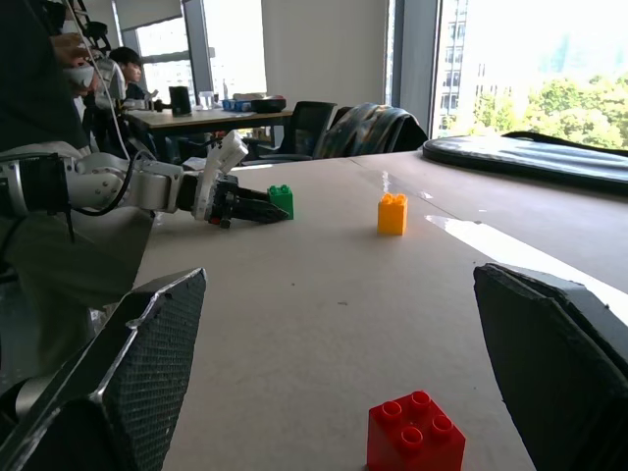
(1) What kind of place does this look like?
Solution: It looks like an office or lab room with large windows, desks and chairs.
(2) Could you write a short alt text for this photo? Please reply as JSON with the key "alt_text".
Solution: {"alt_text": "Red, orange-yellow and green toy blocks on a pale table, seen between two black gripper fingers, with another robot arm reaching for the green block."}
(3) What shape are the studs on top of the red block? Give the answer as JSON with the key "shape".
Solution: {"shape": "round"}
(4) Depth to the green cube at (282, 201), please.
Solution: About 50.4 cm.
